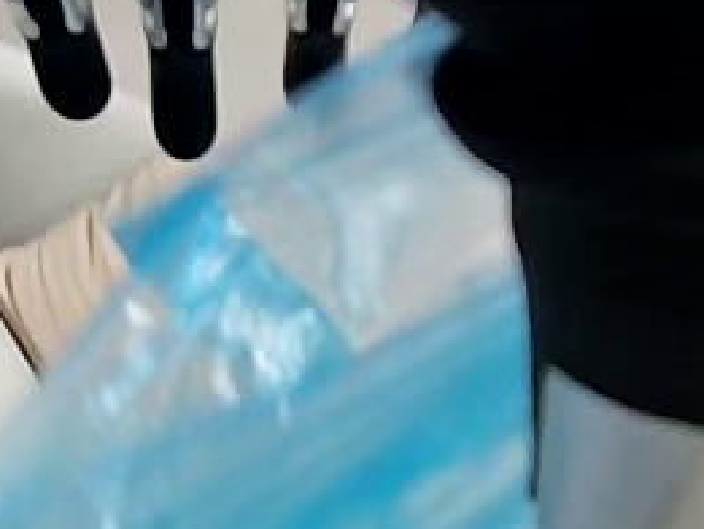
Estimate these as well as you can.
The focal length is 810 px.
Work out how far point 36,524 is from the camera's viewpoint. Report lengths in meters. About 0.179 meters.
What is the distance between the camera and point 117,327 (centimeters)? About 17.7 centimeters.
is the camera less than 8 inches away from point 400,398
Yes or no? Yes.
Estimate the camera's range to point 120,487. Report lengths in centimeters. About 17.3 centimeters.
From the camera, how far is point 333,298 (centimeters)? About 16.7 centimeters.
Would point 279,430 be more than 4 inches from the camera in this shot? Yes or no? Yes.
